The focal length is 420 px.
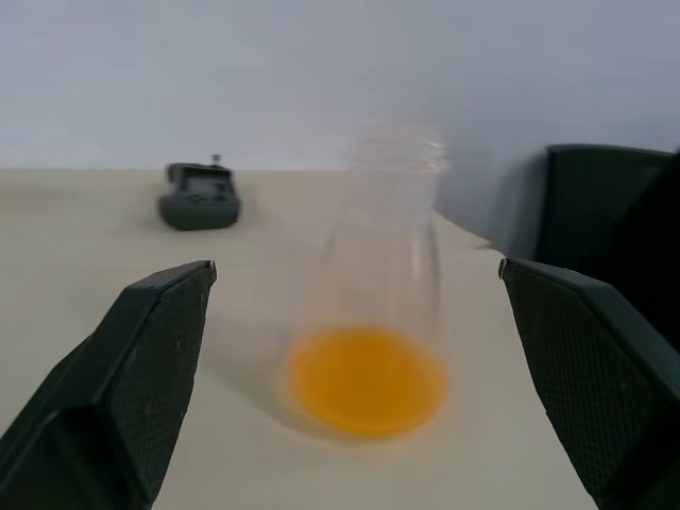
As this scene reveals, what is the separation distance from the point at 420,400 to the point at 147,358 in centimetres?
22.3

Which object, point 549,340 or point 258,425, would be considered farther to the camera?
point 258,425

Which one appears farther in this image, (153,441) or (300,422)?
(300,422)

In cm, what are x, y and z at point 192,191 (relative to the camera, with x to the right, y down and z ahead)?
(-16.5, -7.3, 48.7)

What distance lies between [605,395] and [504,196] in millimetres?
870

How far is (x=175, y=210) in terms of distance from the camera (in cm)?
44.1

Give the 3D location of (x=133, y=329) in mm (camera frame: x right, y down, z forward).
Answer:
(-30, 11, 63)

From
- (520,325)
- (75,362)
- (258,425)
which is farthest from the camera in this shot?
(258,425)

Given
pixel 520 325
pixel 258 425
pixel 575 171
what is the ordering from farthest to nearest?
pixel 575 171
pixel 258 425
pixel 520 325

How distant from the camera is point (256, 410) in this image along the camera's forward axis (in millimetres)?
248

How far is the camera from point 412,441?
9.26 inches

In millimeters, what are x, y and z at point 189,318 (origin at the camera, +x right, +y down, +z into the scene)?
(-29, 13, 84)

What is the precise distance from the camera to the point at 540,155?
33.53 inches

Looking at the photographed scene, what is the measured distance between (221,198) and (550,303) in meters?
0.432

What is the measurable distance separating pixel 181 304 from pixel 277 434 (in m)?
0.181

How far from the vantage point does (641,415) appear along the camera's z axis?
5.8 centimetres

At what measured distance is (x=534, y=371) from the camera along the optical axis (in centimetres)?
8.8

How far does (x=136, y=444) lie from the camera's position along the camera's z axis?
0.063 metres

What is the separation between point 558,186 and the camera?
0.838m

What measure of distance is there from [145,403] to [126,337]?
11mm

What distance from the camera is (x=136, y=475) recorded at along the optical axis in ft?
0.205

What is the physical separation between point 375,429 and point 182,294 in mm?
189
